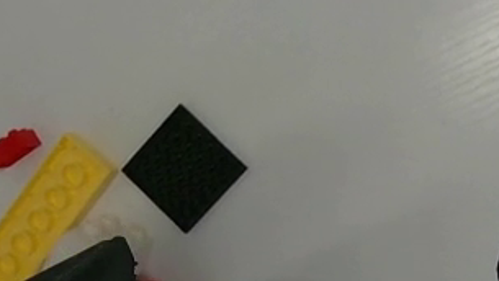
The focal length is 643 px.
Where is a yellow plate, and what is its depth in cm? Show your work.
Pixel: (43, 211)
Endpoints: (16, 199), (62, 236)
Size in pixels = √((62 − 16)² + (236 − 199)²) = 59 px
Real size ≈ 3.2 cm
Distance = focal length × real size / size in pixels = 643 × 3.2 / 59 = 34.9 cm
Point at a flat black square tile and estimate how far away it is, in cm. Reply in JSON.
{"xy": [185, 167], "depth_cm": 32.9}
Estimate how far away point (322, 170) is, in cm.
32.3
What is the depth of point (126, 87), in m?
0.330
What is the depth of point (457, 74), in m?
0.310
